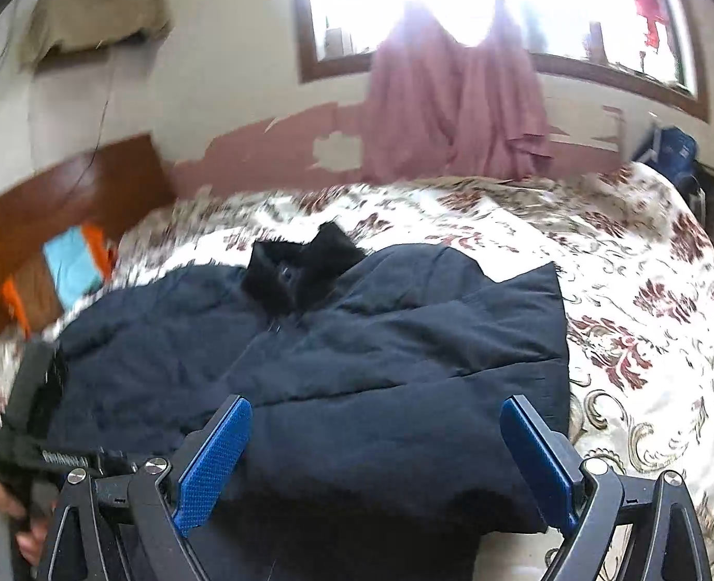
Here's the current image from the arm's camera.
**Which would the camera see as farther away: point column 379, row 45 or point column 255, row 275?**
point column 379, row 45

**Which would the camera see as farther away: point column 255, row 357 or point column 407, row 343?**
point column 255, row 357

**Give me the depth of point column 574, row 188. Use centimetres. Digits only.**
87.0

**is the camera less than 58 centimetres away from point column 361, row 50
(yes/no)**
no

